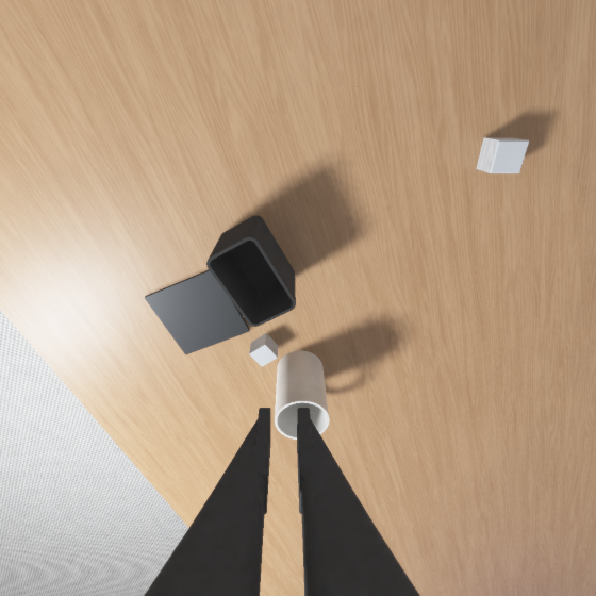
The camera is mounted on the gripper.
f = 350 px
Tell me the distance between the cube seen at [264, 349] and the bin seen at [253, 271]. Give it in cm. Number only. 10.4
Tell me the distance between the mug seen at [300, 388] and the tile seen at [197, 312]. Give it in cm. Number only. 16.5
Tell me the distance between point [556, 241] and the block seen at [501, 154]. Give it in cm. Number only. 15.3
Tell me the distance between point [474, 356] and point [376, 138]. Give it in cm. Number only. 33.4
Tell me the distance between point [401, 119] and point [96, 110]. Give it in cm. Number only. 30.6
